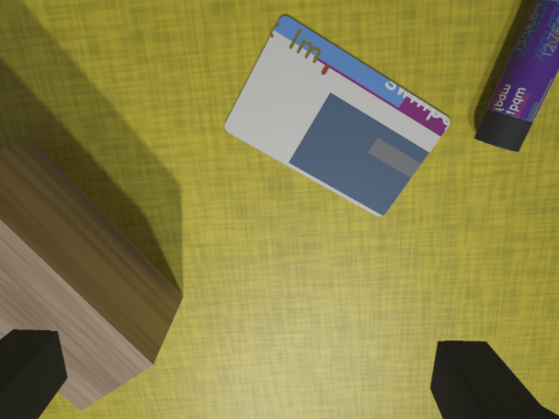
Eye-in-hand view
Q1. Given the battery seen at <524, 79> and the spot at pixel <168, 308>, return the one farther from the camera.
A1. the spot at pixel <168, 308>

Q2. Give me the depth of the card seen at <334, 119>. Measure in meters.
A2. 0.178 meters

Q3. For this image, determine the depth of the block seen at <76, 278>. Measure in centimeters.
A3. 15.8 centimeters

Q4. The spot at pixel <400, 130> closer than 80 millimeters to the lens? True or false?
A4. false

